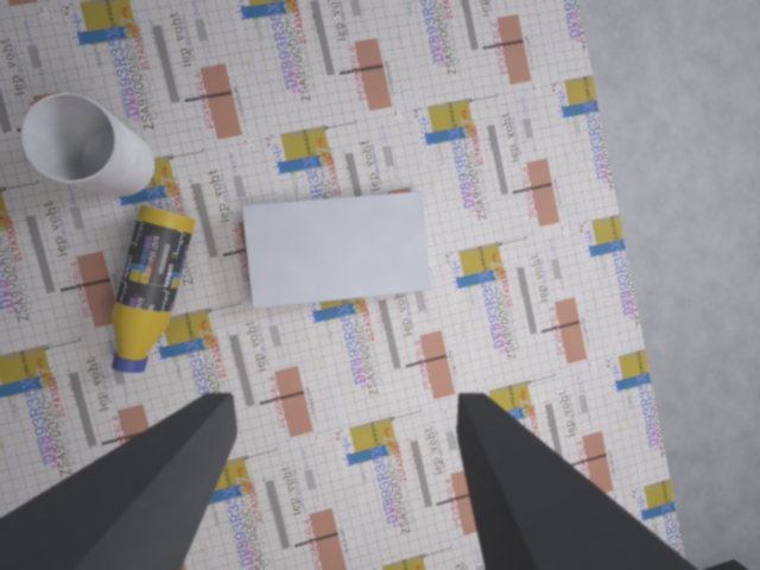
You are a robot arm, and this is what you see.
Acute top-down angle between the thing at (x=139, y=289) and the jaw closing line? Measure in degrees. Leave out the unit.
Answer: 75
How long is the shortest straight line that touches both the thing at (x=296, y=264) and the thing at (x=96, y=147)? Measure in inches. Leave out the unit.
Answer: 4.0
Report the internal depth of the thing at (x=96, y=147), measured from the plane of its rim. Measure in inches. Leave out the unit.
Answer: 2.9
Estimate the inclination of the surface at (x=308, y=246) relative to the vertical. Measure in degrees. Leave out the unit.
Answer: 90
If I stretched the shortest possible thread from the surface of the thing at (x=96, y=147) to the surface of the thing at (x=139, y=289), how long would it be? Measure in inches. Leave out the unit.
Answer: 0.9
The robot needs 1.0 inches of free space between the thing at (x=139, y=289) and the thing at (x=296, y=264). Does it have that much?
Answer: Yes.
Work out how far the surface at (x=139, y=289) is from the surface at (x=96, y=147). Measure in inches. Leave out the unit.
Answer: 6.2
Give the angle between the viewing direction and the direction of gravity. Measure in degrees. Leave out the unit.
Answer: 7
